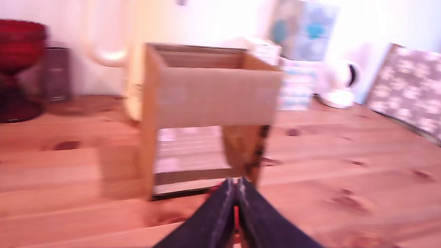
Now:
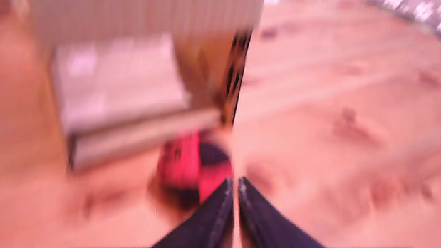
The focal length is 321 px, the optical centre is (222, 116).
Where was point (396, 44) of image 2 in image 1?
[400, 148]
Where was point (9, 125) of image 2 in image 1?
[115, 173]
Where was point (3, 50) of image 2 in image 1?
[112, 130]
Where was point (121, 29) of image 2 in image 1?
[197, 117]
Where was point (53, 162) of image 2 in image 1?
[141, 196]
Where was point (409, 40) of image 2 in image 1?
[412, 146]
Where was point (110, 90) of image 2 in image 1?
[180, 156]
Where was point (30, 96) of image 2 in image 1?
[128, 158]
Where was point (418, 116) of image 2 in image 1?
[405, 199]
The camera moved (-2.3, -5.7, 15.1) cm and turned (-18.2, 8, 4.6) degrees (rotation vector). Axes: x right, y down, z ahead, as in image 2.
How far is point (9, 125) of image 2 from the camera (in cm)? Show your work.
Same point in image 1: (115, 173)
Lens distortion: small
Corrected for the turn = (115, 173) rotated by (18.2, -8, -4.6) degrees = (65, 81)
Parallax in x = 65 - 9 = 56 px
Pixels from centre = 65 - 222 = -157 px
Depth = (focal length · move right - pixels from centre · move ahead) / parallax = (321 · (-2.3) - (-157) · 15.1) / 56 = (-738.3 - (-2370.7)) / 56 = 1632.4 / 56 = 29.2 cm
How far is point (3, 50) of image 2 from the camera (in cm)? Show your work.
Same point in image 1: (112, 130)
Lens distortion: small
Corrected for the turn = (112, 130) rotated by (18.2, -8, -4.6) degrees = (51, 35)
Parallax in x = 51 - 3 = 48 px
Pixels from centre = 51 - 222 = -171 px
Depth = (focal length · move right - pixels from centre · move ahead) / parallax = (321 · (-2.3) - (-171) · 15.1) / 48 = (-738.3 - (-2582.1)) / 48 = 1843.8 / 48 = 38.4 cm
